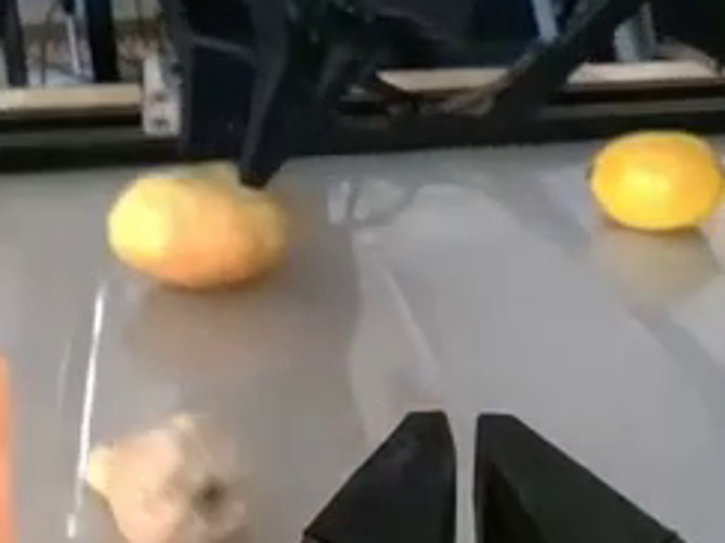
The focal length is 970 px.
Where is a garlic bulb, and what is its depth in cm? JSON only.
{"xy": [168, 484], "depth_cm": 26.4}
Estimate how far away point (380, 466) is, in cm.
8.9
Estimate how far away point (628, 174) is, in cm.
47.7
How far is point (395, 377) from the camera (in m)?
0.370
